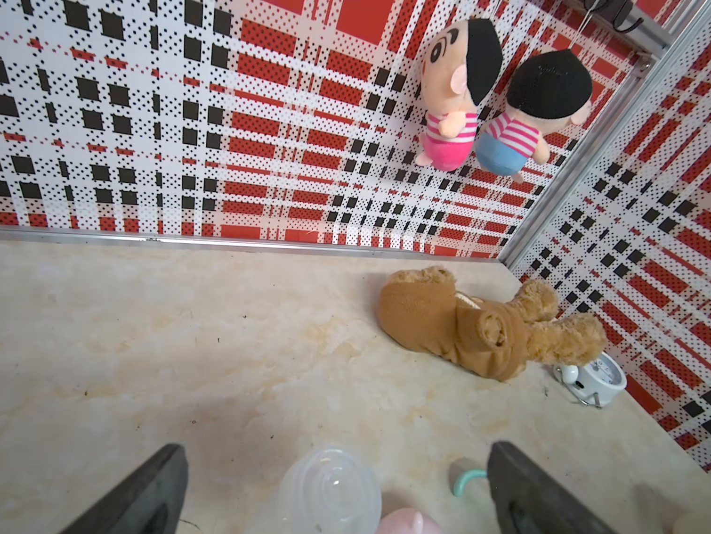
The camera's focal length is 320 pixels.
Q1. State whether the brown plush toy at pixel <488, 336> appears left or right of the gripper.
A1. right

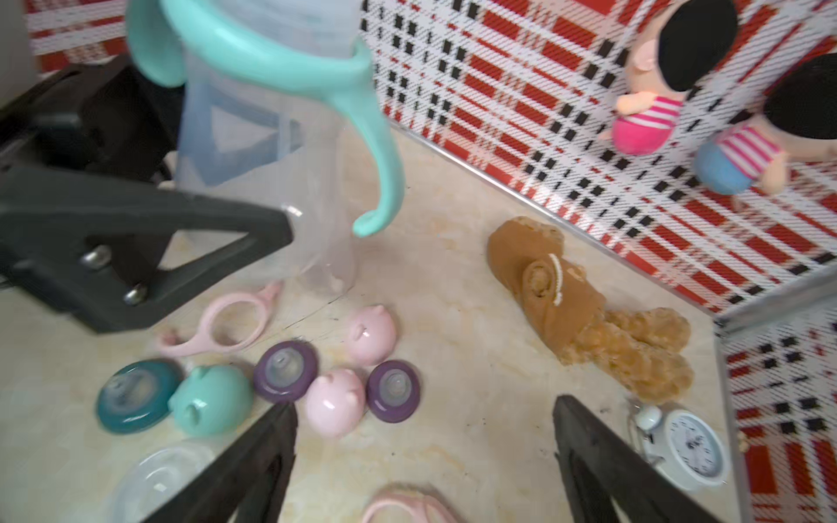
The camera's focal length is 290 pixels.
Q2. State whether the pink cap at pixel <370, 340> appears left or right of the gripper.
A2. left

